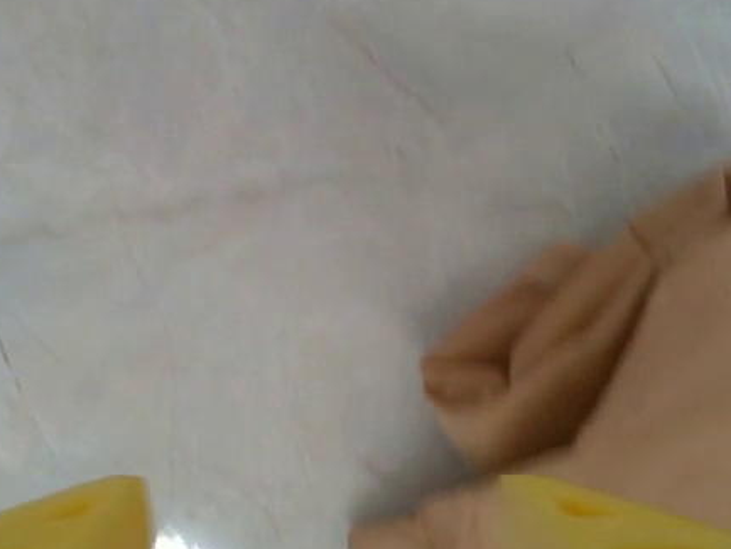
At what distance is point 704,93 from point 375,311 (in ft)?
0.341

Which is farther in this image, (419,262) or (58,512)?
(419,262)

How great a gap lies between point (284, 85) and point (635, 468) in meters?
0.131

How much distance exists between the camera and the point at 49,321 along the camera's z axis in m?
0.189

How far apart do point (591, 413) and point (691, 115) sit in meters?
0.084

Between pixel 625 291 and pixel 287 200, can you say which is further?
pixel 287 200

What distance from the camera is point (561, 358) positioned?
6.28 inches

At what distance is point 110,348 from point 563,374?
12.4 cm

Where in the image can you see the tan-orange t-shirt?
(681,343)

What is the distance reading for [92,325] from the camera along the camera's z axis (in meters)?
0.189

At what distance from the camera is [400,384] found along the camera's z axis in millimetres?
183

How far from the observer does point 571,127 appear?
181mm

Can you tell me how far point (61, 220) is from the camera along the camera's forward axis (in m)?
0.189

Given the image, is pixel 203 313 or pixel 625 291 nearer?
pixel 625 291

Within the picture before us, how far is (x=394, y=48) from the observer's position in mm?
184

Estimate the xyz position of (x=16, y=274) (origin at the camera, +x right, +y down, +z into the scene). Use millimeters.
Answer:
(-104, 0, 190)

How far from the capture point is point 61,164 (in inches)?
7.47

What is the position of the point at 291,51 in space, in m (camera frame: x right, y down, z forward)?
(-0.021, -0.063, 0.186)
